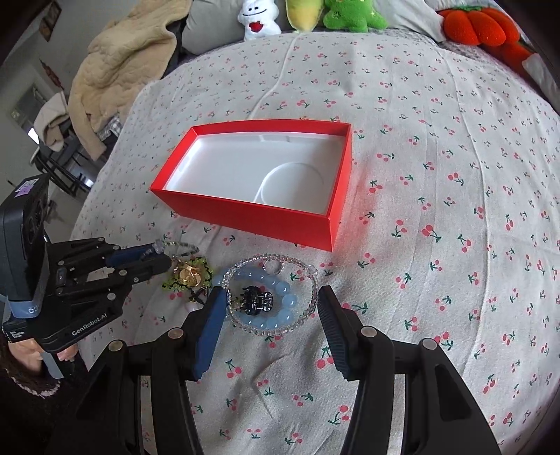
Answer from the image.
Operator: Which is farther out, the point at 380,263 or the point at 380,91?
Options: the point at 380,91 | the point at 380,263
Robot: the point at 380,91
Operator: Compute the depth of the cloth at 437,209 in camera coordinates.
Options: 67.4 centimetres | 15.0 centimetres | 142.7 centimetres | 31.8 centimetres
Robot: 15.0 centimetres
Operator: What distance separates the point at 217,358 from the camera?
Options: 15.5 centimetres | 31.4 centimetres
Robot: 15.5 centimetres
